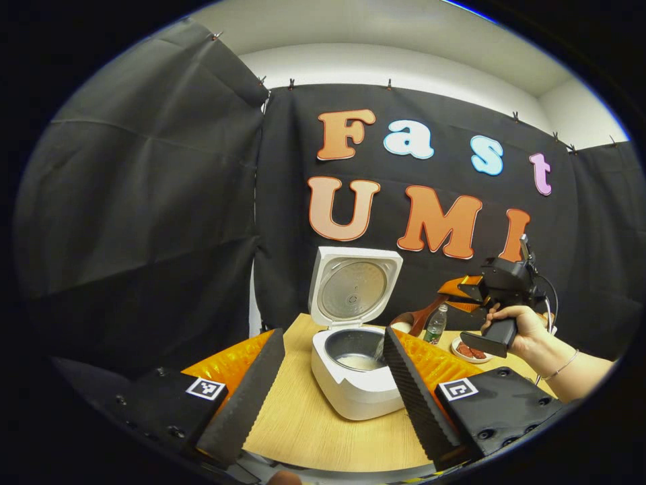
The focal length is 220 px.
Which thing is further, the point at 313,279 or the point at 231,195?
the point at 231,195

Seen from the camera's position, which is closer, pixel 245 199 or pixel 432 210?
pixel 432 210

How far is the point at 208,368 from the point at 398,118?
1065mm

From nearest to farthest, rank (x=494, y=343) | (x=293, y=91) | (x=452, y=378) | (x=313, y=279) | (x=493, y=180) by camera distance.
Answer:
1. (x=452, y=378)
2. (x=494, y=343)
3. (x=313, y=279)
4. (x=493, y=180)
5. (x=293, y=91)

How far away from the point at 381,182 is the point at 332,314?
61.6cm

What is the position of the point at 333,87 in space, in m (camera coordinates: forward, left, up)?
(0.822, -0.040, 0.895)

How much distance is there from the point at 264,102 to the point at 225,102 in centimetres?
33.2

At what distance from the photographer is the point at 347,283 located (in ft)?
1.542

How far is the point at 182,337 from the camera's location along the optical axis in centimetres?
58.6

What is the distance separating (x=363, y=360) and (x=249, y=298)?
2.466 ft

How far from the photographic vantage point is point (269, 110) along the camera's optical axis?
0.912m

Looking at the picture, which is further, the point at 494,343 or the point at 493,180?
the point at 493,180

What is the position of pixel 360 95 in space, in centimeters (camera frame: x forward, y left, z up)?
(80.0, -16.9, 81.0)

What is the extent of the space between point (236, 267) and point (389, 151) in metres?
0.879

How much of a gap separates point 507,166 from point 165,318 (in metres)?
1.548

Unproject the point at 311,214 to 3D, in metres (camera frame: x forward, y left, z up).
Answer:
(0.920, 0.051, 0.137)

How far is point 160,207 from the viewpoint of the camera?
1.624 feet

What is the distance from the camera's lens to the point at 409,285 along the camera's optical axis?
0.838 m

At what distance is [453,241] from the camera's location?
773mm

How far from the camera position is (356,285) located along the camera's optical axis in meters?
0.480

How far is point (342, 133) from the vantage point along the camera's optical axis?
2.773 feet

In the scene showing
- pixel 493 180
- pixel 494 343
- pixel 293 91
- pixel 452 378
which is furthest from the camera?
pixel 293 91

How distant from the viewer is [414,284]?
2.735 ft
